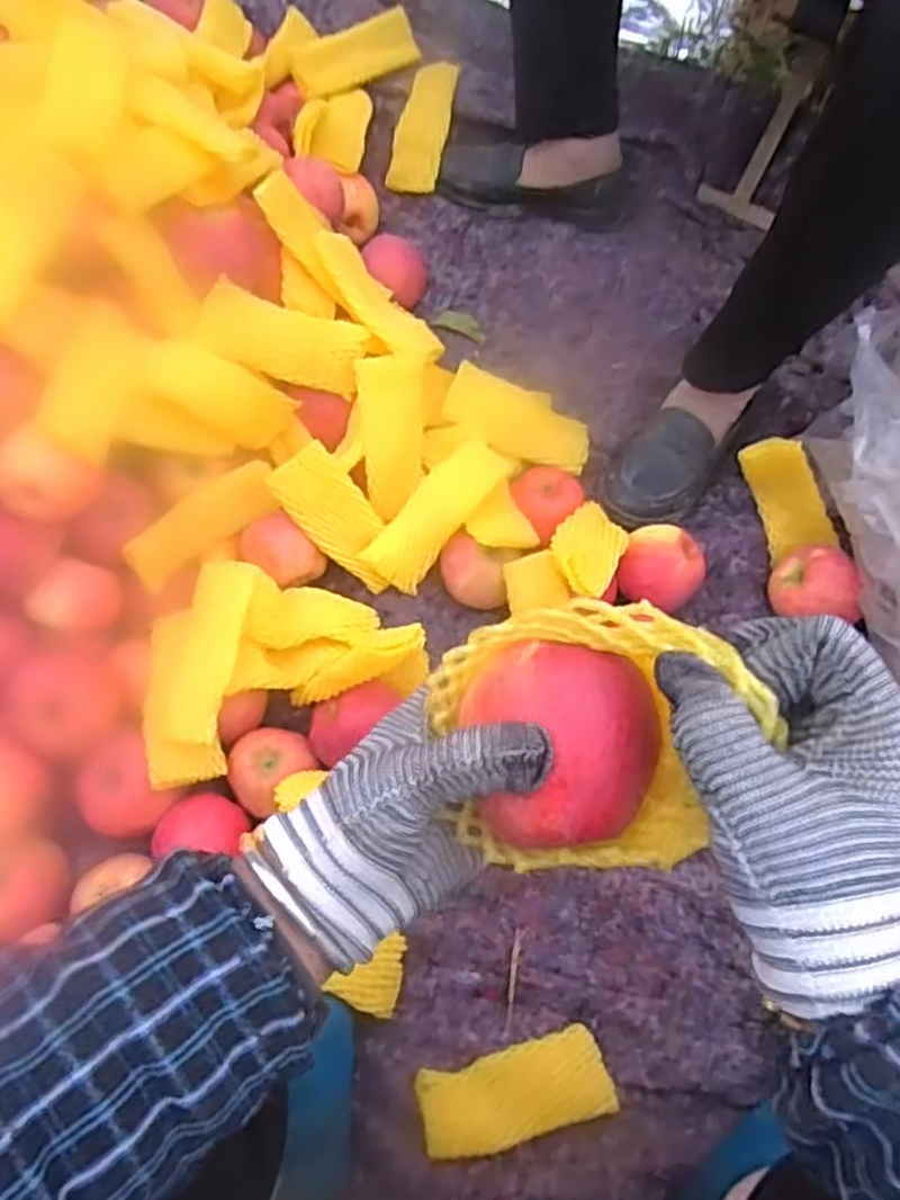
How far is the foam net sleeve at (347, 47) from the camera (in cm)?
99.8
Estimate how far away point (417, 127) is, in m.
0.98
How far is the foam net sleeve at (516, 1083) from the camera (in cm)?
65.0
